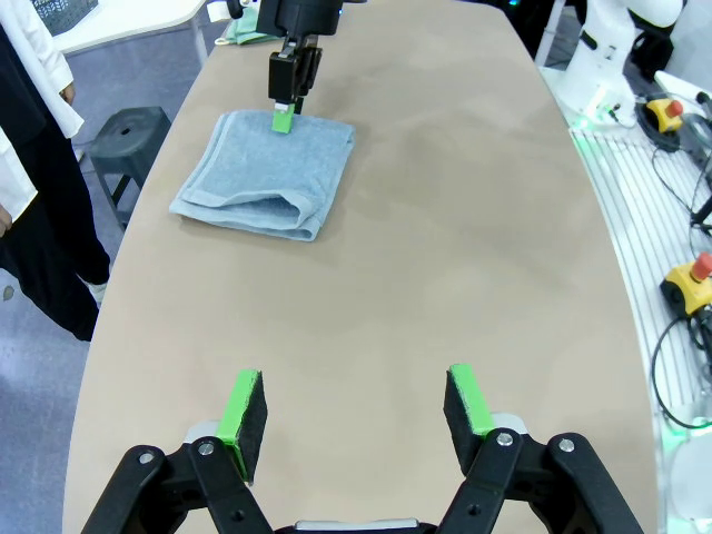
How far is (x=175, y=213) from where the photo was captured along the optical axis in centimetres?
43.7

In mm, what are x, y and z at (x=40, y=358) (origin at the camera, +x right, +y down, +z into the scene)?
(-1251, 337, 1233)

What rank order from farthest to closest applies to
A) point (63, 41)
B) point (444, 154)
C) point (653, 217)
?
point (63, 41) → point (653, 217) → point (444, 154)

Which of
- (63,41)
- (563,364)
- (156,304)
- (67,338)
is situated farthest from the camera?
(67,338)

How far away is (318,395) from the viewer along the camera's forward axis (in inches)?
13.66

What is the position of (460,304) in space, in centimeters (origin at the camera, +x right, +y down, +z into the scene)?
(10.5, 3.0, 39.4)

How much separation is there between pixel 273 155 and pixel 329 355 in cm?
26.3

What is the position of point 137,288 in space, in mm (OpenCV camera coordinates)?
(-238, 16, 398)

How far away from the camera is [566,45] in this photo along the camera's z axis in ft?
6.831

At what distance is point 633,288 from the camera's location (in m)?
0.560

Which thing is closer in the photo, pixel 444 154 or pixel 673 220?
pixel 444 154

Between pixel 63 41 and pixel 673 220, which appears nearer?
pixel 673 220

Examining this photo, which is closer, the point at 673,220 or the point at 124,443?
the point at 124,443

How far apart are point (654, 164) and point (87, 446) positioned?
1113 millimetres

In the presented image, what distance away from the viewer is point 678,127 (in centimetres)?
73.7

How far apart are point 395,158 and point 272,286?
226 millimetres

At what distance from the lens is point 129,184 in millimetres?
1581

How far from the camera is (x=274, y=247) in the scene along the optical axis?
1.390 ft

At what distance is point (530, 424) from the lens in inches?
13.04

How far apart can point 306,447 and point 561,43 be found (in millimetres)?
2774

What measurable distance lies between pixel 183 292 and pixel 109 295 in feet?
0.310

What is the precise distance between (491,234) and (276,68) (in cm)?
29.9

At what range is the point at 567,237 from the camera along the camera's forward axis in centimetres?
43.7
